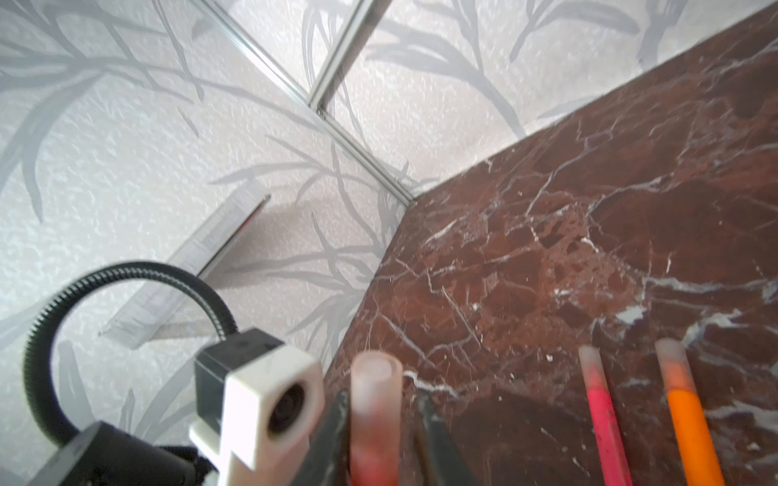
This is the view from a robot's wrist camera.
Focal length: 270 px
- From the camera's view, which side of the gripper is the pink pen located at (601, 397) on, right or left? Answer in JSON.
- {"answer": "right"}
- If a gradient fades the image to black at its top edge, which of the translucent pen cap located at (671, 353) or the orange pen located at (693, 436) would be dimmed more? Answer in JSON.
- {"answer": "the translucent pen cap"}
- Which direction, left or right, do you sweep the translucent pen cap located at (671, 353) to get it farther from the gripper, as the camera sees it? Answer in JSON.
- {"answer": "right"}
